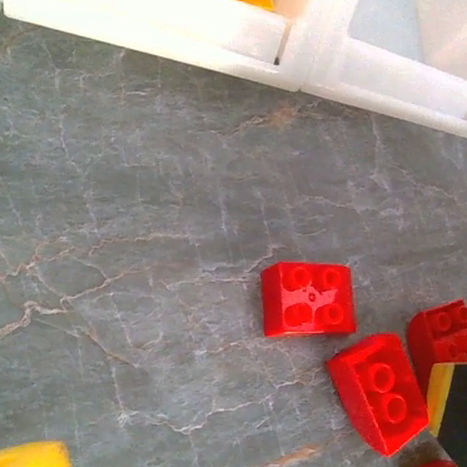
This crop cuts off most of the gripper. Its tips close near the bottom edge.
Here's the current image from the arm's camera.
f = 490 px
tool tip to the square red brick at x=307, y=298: 0.130 m
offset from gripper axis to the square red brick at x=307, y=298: 0.001 m left, then 0.030 m down
